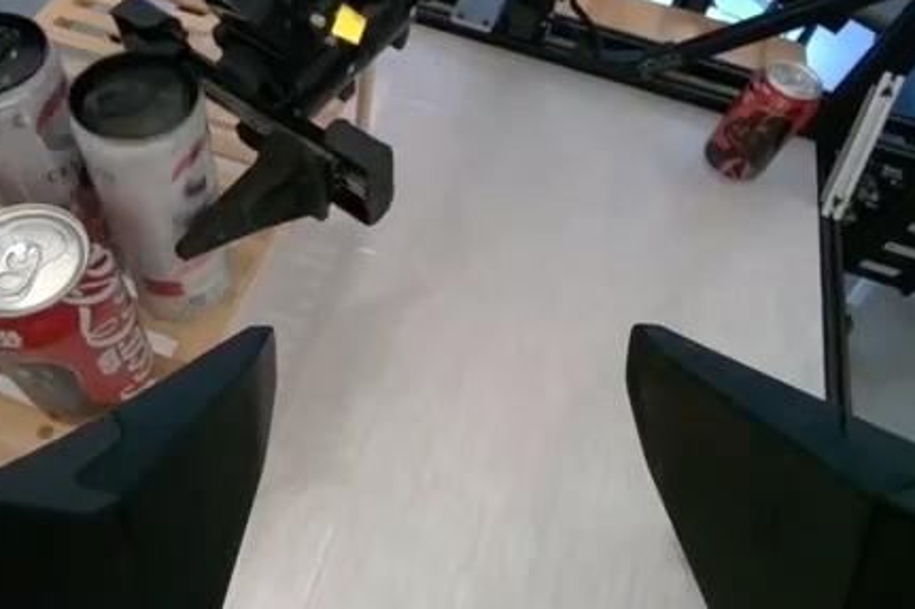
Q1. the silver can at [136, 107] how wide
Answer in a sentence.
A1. For the silver can at [136, 107], the width is 54 mm.

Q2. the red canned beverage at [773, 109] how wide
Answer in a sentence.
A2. For the red canned beverage at [773, 109], the width is 62 mm.

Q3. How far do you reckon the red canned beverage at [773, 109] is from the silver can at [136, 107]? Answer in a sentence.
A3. The real-world distance between the red canned beverage at [773, 109] and the silver can at [136, 107] is approximately 596 mm.

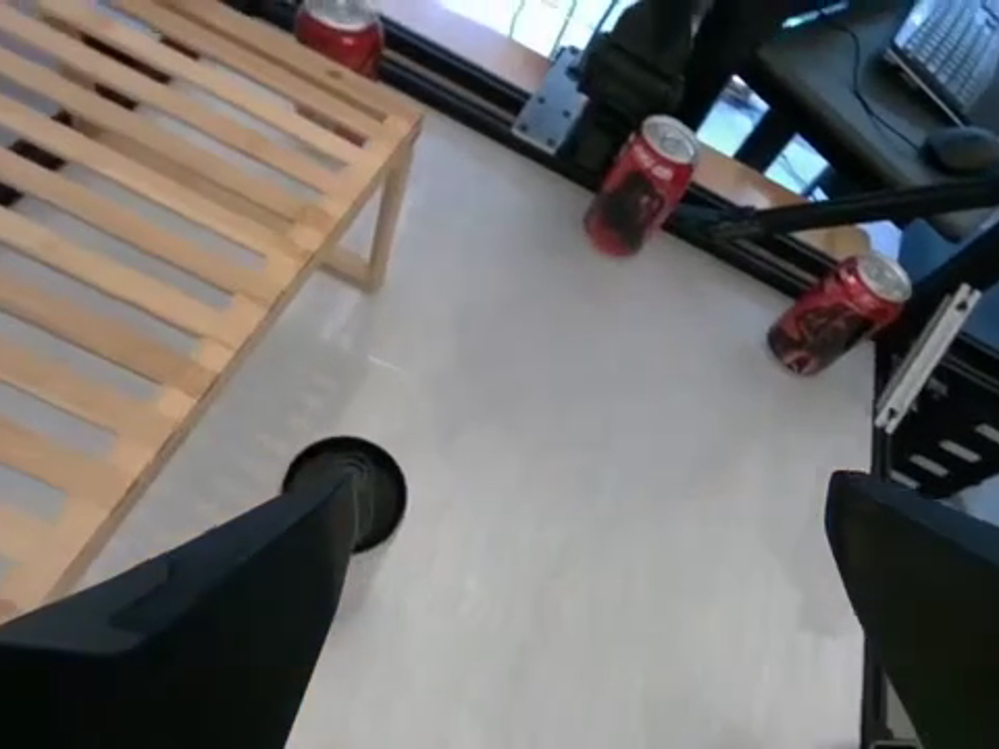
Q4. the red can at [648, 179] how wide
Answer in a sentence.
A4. For the red can at [648, 179], the width is 65 mm.

